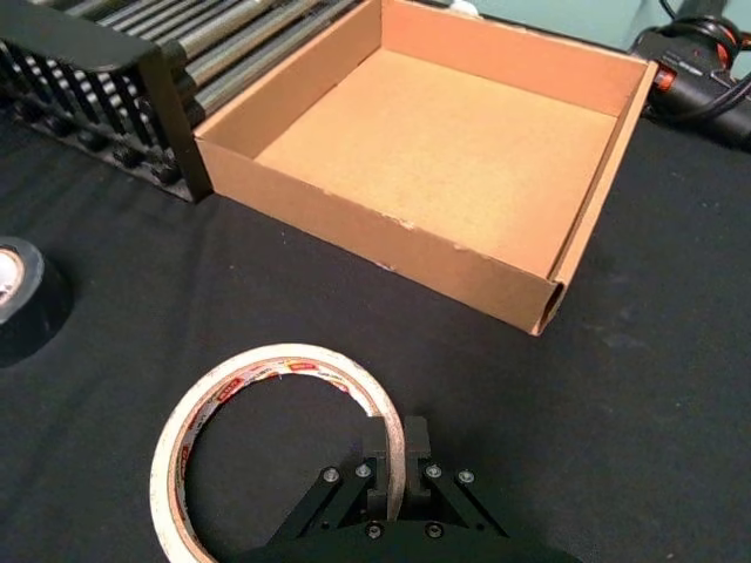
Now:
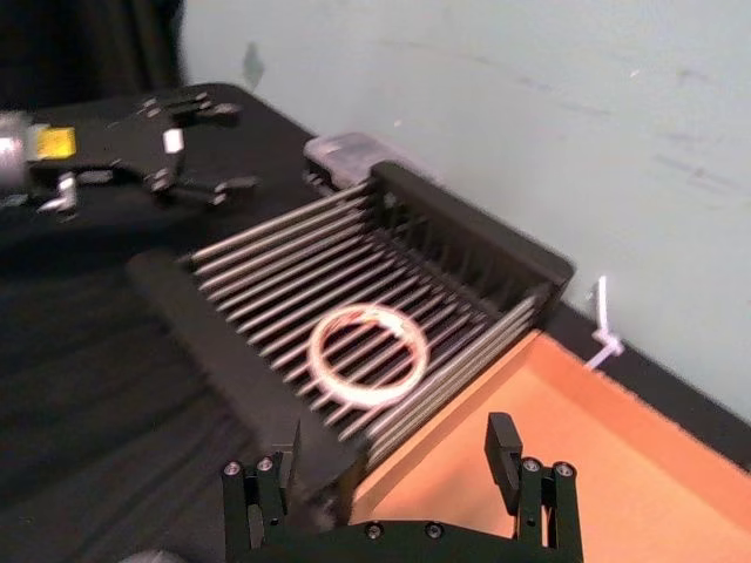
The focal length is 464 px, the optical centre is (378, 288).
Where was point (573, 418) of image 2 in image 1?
[435, 73]
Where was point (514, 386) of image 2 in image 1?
[372, 63]
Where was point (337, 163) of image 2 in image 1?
out of view
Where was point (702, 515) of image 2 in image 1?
[563, 112]
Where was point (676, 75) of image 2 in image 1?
out of view
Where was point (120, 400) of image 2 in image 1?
out of view
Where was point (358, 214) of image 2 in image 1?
out of view
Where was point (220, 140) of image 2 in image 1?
out of view
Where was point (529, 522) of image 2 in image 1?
on the gripper
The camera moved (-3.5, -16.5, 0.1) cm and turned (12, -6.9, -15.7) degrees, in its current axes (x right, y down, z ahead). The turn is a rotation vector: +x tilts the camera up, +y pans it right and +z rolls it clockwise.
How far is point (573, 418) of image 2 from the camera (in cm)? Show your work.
Same point in image 1: (435, 73)
Lens distortion: small
Corrected for the turn = (435, 73) rotated by (-12, 6.9, 15.7) degrees = (528, 206)
Parallax in y = 206 - 418 = -212 px
Pixels from centre = 206 - 288 = -82 px
Depth = (focal length * move down - pixels from centre * move ahead) / parallax = (464 * (-16.5) - (-82) * 0.1) / (-212) = (-7656 - (-8.2)) / (-212) = -7647.8 / (-212) = 36.1 cm
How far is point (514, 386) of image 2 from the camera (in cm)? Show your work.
Same point in image 1: (372, 63)
Lens distortion: small
Corrected for the turn = (372, 63) rotated by (-12, 6.9, 15.7) degrees = (471, 184)
Parallax in y = 184 - 386 = -202 px
Pixels from centre = 184 - 288 = -104 px
Depth = (focal length * move down - pixels from centre * move ahead) / parallax = (464 * (-16.5) - (-104) * 0.1) / (-202) = (-7656 - (-10.4)) / (-202) = -7645.6 / (-202) = 37.8 cm
